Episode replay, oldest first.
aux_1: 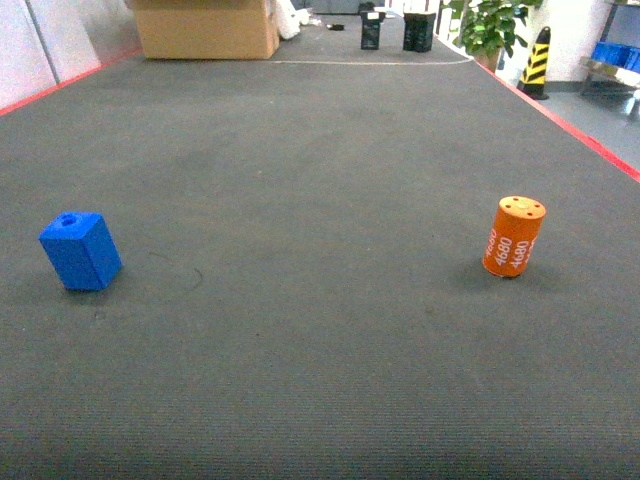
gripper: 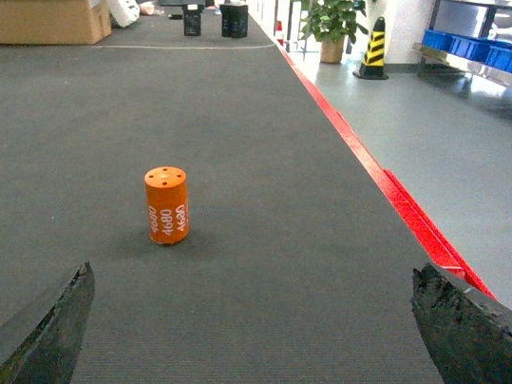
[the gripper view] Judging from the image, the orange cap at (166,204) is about 8.6 cm long.
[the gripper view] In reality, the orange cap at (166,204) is 4.3 cm wide.
